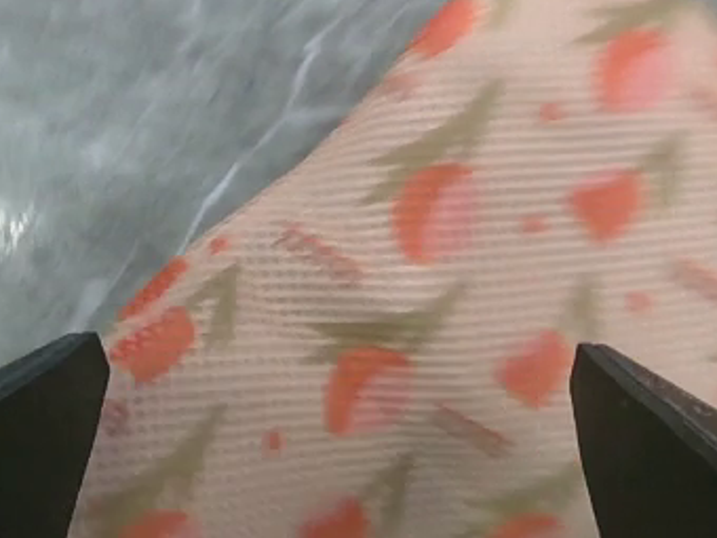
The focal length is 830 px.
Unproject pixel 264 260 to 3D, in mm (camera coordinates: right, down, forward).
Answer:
(-21, -2, 190)

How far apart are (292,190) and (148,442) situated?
0.065m

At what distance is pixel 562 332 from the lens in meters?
0.219

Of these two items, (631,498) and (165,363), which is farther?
(165,363)

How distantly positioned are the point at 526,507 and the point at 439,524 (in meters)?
0.025

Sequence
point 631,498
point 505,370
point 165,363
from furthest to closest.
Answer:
point 505,370
point 165,363
point 631,498

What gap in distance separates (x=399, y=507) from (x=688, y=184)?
0.124 metres

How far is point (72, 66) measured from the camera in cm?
22.0

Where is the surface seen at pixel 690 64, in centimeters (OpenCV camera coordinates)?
(9.8, -6.0, 24.0)

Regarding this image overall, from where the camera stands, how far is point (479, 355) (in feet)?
0.682

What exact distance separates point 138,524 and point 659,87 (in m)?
0.180

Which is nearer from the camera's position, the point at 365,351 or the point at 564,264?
the point at 365,351

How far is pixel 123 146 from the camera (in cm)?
22.4

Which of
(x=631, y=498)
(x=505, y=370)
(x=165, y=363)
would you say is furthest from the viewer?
(x=505, y=370)

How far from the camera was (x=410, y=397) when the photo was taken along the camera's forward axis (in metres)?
0.203

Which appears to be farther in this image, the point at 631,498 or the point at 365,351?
the point at 365,351

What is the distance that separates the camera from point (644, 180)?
0.232 metres

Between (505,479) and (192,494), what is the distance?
82 millimetres

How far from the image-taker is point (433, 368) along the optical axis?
20.4 centimetres

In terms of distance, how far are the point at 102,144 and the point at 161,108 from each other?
0.019 meters

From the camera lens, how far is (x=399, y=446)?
0.668 ft

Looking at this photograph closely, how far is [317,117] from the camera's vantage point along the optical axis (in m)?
0.247

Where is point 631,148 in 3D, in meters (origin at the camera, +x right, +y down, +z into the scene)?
(0.077, -0.034, 0.230)
